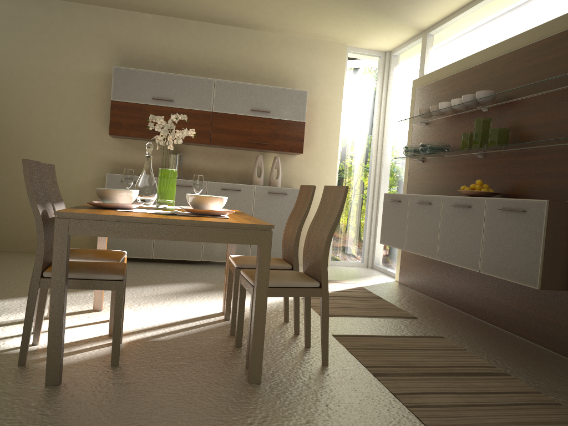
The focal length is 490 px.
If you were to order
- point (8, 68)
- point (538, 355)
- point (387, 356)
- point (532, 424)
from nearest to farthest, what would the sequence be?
point (532, 424)
point (387, 356)
point (538, 355)
point (8, 68)

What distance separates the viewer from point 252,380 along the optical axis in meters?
2.42

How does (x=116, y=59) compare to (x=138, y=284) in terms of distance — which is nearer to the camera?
(x=138, y=284)

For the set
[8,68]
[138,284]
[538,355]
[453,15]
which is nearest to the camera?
[538,355]

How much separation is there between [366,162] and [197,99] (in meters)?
2.47

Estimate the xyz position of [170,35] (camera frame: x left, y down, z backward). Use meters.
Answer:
(1.40, -2.19, -6.06)

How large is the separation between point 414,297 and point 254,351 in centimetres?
297

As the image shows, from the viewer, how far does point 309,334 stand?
10.1 feet

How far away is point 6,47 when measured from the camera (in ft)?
18.6

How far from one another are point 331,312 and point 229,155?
296 centimetres

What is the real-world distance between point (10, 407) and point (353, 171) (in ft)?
17.8

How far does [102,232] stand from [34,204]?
44 cm

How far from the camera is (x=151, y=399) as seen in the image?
2.16m

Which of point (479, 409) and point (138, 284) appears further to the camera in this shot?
point (138, 284)

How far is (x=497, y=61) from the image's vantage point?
4.21 m

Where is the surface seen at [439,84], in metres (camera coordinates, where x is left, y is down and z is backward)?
(-1.62, -1.34, -5.14)

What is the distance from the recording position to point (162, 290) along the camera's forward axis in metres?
4.36

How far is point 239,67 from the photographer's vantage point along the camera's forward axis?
627 cm

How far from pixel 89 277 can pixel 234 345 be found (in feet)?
3.25

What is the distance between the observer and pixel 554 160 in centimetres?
350

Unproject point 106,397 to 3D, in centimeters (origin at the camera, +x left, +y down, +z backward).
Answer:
(77, 81, -214)

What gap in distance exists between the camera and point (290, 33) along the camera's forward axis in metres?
6.32
